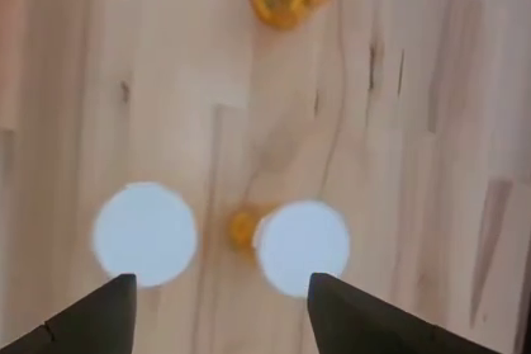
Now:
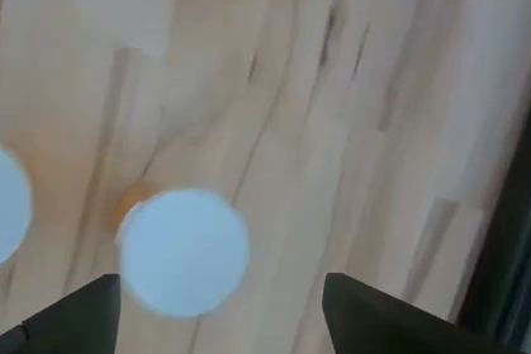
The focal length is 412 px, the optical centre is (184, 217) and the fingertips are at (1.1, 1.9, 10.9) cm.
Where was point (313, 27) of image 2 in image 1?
[359, 63]
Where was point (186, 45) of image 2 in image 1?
[263, 93]
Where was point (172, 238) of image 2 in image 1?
[294, 240]
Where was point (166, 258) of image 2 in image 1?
[293, 255]
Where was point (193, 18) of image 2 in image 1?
[265, 72]
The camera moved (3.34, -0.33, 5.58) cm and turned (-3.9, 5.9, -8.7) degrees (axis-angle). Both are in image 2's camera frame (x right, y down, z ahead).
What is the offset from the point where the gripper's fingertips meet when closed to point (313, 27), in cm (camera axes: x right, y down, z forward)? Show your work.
Match in image 1: (359, 63)
Lens distortion: small
Without the rotation = (359, 63) rotated by (3.9, -5.9, 8.7) degrees = (337, 62)
Disparity in y = 62 - 27 = 35 px
Pixels from centre = 62 - 217 = -155 px
Depth = (focal length * move down - pixels from centre * move ahead) / disparity = (412 * (-0.33) - (-155) * 5.58) / 35 = (-135.96 - (-864.9)) / 35 = 728.94 / 35 = 20.8 cm
Right of the camera = (x - centre x) * depth / focal length = (313 - 184) * 20.8 / 412 = 6.5 cm
Down from the camera = (y - centre y) * depth / focal length = (27 - 217) * 20.8 / 412 = -9.6 cm
Offset = (right, down, depth) - fingertips = (6.5, -9.6, 20.8) - (1.1, 1.9, 10.9) = (5.4, -11.5, 9.9) cm
Would the fingertips close on that exact spot? no
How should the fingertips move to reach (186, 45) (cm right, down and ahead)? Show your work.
Match in image 1: (263, 93)
Lens distortion: small
Without the rotation = (263, 93) rotated by (3.9, -5.9, 8.7) degrees = (241, 75)
Disparity in x = 241 - 186 = 55 px
Pixels from centre = 241 - 184 = 57 px
Depth = (focal length * move right - pixels from centre * move ahead) / disparity = (412 * 3.34 - 57 * 5.58) / 55 = (1376.08 - 318.06) / 55 = 1058.02 / 55 = 19.2 cm
Right of the camera = (x - centre x) * depth / focal length = (186 - 184) * 19.2 / 412 = 0.1 cm
Down from the camera = (y - centre y) * depth / focal length = (45 - 217) * 19.2 / 412 = -8.0 cm
Offset = (right, down, depth) - fingertips = (0.1, -8.0, 19.2) - (1.1, 1.9, 10.9) = (-1.0, -9.9, 8.3) cm
Would the fingertips close on that exact spot? no
